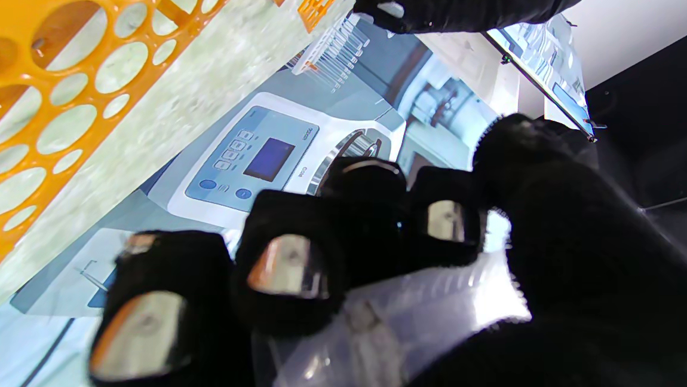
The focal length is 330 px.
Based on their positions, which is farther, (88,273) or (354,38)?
(354,38)

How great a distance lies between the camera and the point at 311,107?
895mm

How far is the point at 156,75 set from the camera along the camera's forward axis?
17.1cm

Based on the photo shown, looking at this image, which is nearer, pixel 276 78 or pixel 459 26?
pixel 459 26

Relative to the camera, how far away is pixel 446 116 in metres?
1.241

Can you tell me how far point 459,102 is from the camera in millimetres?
1251

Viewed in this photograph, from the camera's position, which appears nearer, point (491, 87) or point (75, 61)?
point (75, 61)

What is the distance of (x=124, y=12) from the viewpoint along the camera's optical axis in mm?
123

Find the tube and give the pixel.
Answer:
(382,328)

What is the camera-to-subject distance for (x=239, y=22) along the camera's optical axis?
0.341m

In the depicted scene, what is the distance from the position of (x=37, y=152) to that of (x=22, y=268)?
0.902 feet

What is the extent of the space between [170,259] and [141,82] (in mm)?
141

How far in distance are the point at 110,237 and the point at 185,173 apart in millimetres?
170

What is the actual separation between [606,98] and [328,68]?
408.2 cm

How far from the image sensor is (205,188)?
2.073ft

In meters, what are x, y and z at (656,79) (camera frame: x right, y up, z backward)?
(3.232, 1.183, -3.411)

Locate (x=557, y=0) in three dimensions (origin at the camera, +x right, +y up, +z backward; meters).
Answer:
(0.110, 0.099, -0.167)

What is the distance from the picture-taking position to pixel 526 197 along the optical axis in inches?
2.64
